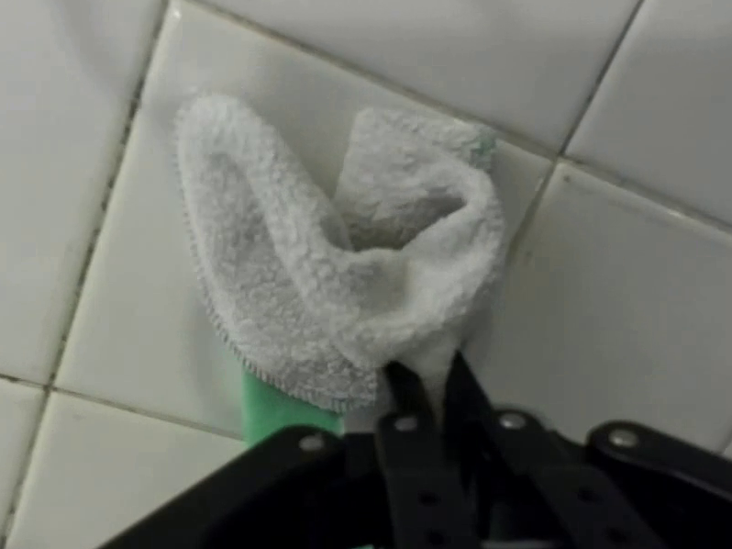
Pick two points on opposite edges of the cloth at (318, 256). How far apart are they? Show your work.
Real size ≈ 7.7 cm
Endpoints: (191, 246), (499, 272)
Size in pixels = √((499 - 191)² + (272 - 246)²) = 309 px
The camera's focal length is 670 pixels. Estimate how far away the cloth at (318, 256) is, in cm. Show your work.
Distance from the camera = focal length × real size / size in pixels = 670 × 7.7 / 309 = 16.7 cm
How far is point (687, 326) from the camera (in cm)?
21.4
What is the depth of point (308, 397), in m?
0.178
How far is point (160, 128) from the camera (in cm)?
16.9
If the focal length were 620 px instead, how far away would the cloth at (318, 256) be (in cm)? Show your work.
Distance from the camera = focal length × real size / size in pixels = 620 × 7.7 / 309 = 15.4 cm
